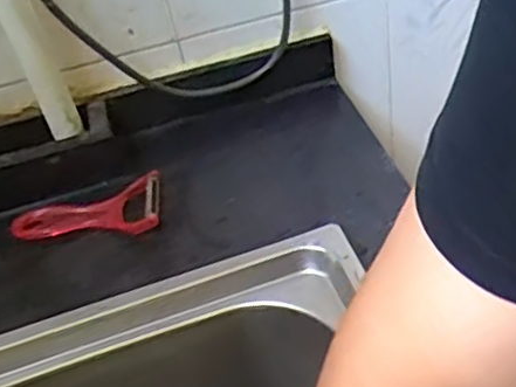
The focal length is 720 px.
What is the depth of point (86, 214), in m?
0.56
